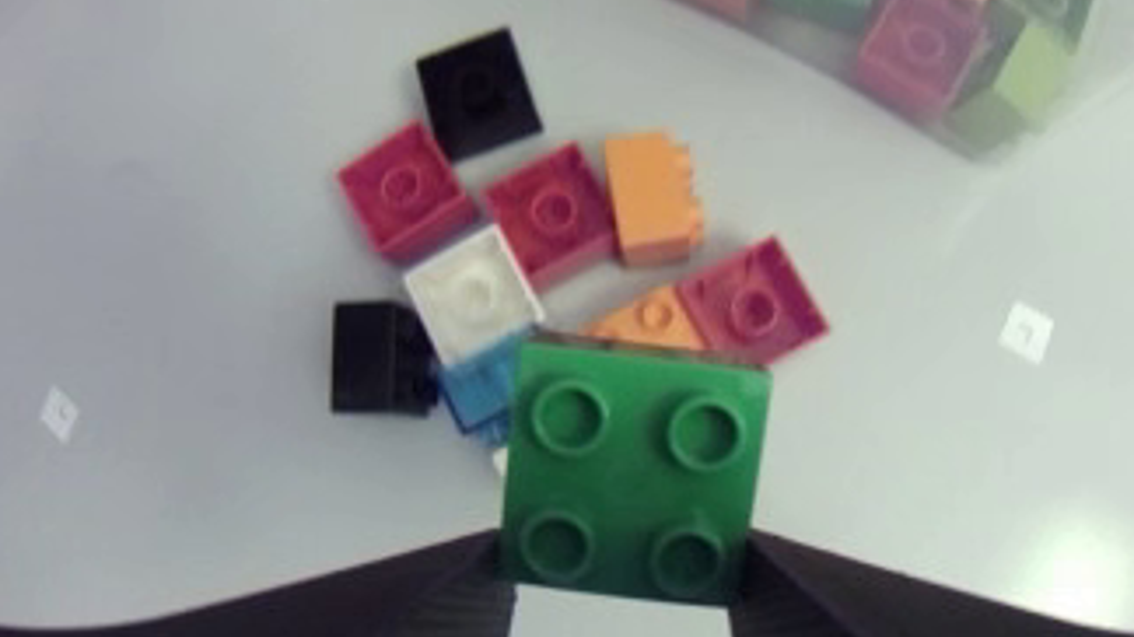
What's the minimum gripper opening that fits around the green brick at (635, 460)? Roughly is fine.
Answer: 0.03 m
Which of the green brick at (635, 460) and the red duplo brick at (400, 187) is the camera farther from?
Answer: the red duplo brick
